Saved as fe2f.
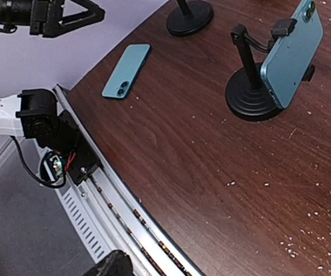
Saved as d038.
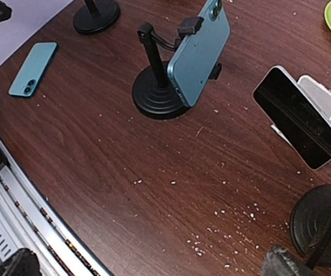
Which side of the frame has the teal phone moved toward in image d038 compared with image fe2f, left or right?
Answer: left
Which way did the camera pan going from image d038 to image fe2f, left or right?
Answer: left
